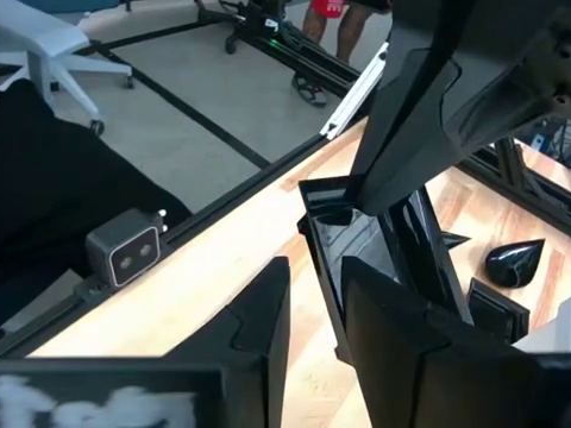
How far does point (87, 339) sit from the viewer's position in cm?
27.6

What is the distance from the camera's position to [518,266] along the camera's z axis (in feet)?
1.35

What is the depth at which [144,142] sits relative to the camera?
164.4 cm

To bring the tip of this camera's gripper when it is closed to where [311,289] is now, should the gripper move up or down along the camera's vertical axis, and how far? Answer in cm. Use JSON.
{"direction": "down", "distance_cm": 5.0}

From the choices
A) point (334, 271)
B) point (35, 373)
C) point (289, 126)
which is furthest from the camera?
point (289, 126)

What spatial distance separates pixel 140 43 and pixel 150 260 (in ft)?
7.33

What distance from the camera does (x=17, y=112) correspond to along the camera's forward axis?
630 mm

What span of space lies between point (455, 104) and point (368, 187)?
3.4 cm

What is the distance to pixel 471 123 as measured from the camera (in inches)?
4.53

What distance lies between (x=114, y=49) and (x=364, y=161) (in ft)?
7.67

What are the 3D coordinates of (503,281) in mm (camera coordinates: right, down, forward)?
(231, 71, 407)

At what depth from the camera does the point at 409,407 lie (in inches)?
2.54

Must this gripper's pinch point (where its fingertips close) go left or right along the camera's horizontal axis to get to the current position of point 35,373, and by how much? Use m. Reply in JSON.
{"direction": "left", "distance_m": 0.033}

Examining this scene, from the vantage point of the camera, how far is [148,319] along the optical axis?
0.30m

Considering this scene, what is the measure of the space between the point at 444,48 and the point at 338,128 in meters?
0.41

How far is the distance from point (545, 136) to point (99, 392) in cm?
239.3

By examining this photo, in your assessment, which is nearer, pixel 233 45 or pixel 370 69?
pixel 370 69

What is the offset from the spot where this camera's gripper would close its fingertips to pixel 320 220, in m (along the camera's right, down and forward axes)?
(0.000, -0.016, 0.012)

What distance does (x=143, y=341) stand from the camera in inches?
11.20

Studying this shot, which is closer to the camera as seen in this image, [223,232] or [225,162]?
[223,232]

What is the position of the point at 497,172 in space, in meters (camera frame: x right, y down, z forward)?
(0.290, -0.056, 0.526)

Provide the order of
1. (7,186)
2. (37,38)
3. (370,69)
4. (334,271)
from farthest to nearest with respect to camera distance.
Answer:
(37,38) → (7,186) → (370,69) → (334,271)

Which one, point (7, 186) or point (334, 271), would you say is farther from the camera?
point (7, 186)

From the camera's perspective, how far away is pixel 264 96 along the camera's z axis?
208.4cm

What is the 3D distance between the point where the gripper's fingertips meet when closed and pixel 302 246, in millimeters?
273

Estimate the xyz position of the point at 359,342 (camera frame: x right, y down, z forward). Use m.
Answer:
(0.017, 0.030, 0.089)

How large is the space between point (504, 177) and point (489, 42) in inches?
18.78
